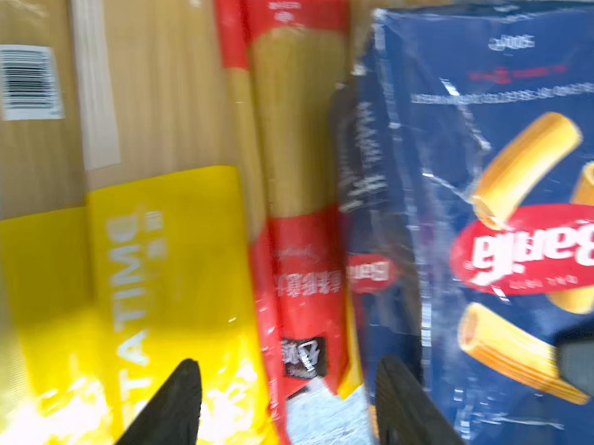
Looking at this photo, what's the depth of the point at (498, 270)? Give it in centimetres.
roughly 13.2 centimetres
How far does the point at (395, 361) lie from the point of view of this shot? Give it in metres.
roughly 0.093 metres
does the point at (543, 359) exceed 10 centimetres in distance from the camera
yes
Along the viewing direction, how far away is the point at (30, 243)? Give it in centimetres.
roughly 16.9 centimetres
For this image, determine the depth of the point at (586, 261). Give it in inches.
roughly 5.3 inches
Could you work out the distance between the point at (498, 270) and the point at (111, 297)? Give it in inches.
roughly 6.9 inches
